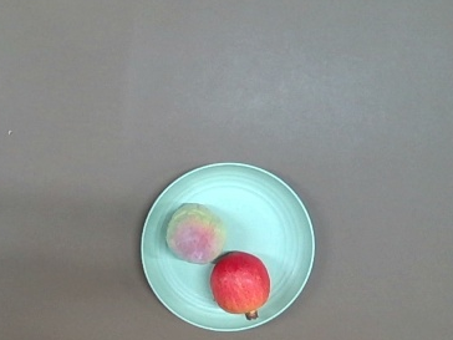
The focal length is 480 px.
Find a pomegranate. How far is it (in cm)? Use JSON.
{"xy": [239, 278], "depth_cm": 59.6}
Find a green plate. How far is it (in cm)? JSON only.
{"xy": [266, 218], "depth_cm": 63.9}
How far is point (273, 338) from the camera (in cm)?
67.3
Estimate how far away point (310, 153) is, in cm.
62.3
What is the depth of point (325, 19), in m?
0.591
